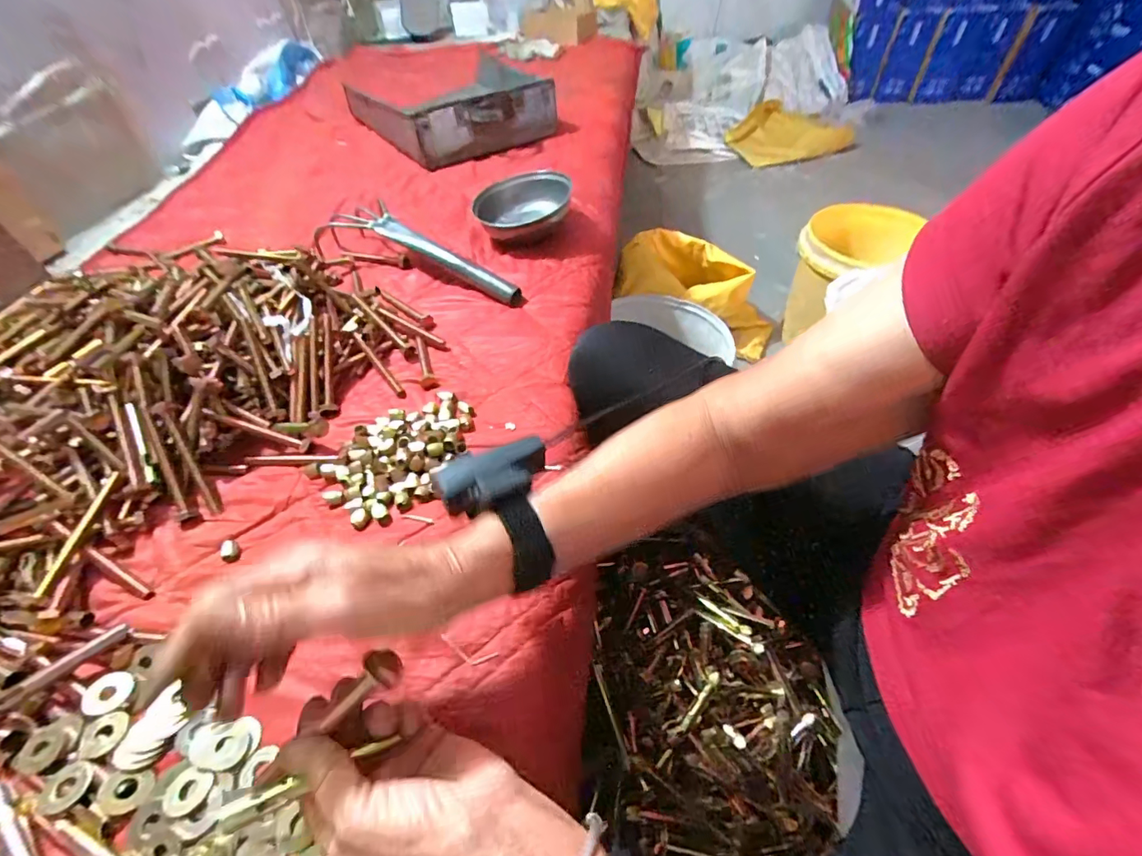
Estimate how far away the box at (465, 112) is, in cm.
89.6
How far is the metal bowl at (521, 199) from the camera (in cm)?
67.7
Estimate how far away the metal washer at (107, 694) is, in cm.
31.4
